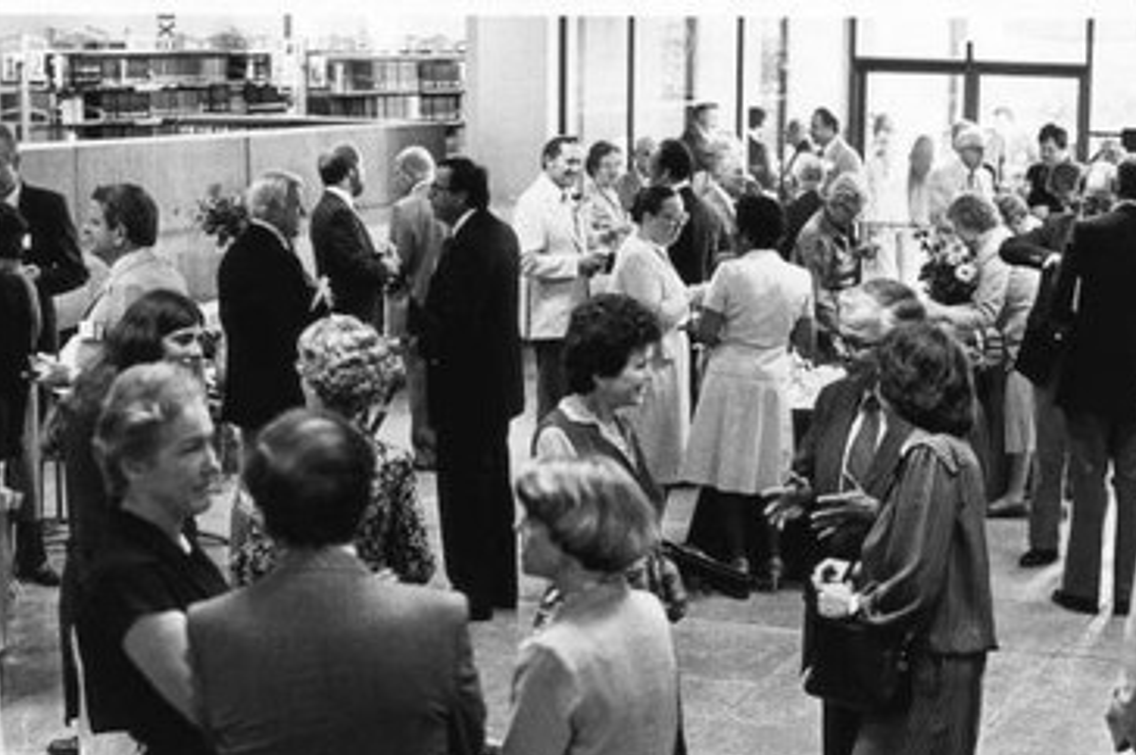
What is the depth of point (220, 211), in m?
8.227
